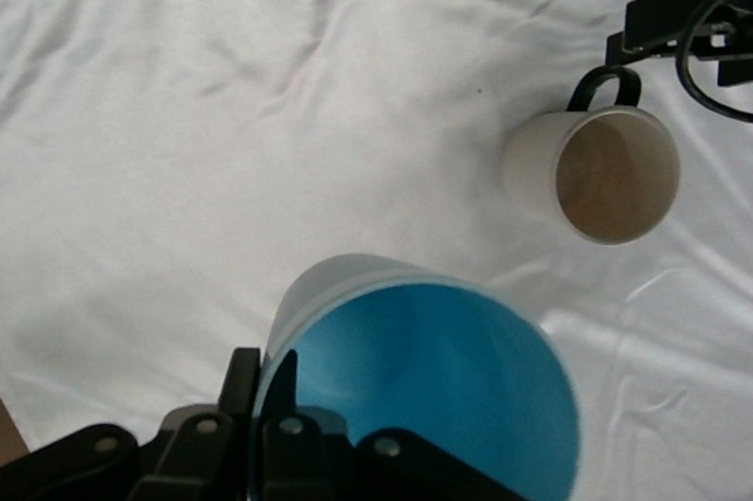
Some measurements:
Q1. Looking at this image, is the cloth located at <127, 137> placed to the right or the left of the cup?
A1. left

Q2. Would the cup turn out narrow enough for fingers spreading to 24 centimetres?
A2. yes

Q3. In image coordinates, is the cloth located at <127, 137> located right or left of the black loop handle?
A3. left

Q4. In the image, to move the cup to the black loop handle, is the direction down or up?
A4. up

